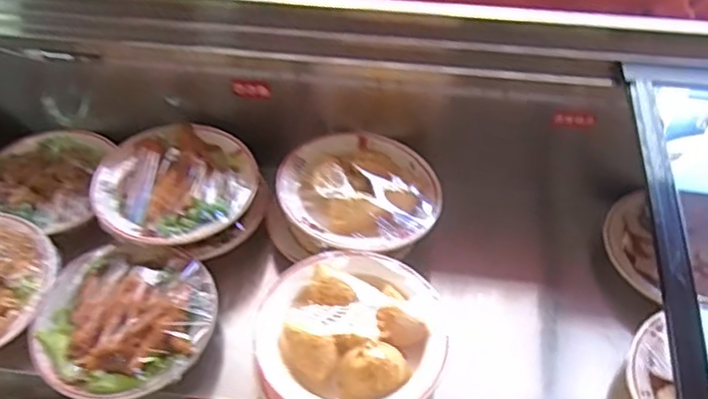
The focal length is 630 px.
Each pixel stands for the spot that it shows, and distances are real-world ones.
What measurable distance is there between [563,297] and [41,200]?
59.5 cm

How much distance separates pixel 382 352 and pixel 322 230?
13.3cm

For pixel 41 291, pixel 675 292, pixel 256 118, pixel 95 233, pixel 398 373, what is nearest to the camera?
pixel 675 292

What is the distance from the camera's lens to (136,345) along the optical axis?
516mm

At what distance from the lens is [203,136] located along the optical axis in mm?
644

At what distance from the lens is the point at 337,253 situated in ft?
1.790

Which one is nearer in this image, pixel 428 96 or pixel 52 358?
pixel 52 358

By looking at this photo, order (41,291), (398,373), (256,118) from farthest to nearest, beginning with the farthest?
(256,118) → (41,291) → (398,373)

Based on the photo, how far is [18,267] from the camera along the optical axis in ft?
1.857

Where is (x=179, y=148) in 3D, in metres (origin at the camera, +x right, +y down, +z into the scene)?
(-0.169, -0.050, 0.616)

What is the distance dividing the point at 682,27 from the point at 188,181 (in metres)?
0.504

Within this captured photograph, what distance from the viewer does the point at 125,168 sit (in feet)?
2.005

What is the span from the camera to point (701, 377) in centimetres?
38.8

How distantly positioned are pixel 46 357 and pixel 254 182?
0.234 metres

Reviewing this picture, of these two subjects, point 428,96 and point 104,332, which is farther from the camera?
point 428,96

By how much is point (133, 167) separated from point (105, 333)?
0.559 feet

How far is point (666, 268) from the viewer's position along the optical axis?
428 mm

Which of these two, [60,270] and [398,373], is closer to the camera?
[398,373]

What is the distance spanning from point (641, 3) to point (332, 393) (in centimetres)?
67.2

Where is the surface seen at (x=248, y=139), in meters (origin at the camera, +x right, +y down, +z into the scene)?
(-0.132, -0.076, 0.795)

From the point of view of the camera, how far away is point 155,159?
612mm

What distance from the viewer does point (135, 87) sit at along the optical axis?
0.708 meters

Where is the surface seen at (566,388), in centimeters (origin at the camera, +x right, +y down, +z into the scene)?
(24.7, 21.9, 73.6)
